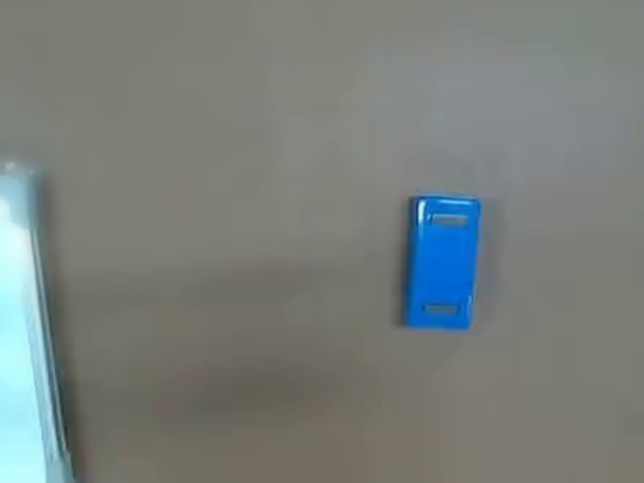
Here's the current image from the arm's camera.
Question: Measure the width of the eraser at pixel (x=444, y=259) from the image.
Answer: Approx. 5.8 cm.

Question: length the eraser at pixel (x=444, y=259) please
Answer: Approx. 10.8 cm.

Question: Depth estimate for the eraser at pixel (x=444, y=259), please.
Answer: Approx. 51.9 cm.

